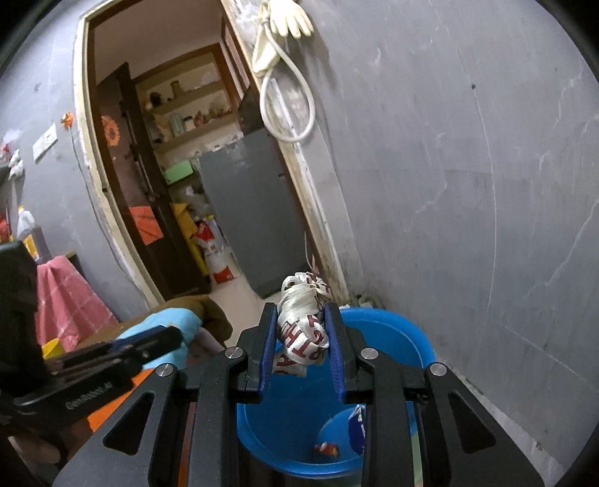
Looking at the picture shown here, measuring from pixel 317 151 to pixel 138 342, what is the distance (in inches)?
31.21

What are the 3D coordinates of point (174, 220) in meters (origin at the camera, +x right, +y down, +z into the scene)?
(-0.879, -0.208, 1.472)

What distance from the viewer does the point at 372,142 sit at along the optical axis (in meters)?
0.527

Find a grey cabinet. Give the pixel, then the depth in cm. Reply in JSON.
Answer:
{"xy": [250, 213], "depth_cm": 115.6}

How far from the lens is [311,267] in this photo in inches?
51.50

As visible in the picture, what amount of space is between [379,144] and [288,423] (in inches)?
25.20

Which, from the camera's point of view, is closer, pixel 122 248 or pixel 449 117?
pixel 449 117

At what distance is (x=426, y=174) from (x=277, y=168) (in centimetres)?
85.6

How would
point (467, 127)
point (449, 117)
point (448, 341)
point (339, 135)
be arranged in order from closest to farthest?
point (467, 127), point (449, 117), point (448, 341), point (339, 135)

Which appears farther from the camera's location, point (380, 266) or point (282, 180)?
point (282, 180)

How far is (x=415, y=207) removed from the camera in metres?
0.484

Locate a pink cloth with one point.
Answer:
(64, 296)

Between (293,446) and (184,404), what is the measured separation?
0.364 m

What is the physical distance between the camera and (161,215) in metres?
1.401

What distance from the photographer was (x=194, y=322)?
0.327 metres

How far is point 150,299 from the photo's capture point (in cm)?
74.9

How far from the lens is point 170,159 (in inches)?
67.55

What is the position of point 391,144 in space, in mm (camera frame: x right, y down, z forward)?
(219, -244, 462)

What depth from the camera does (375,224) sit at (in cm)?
70.4
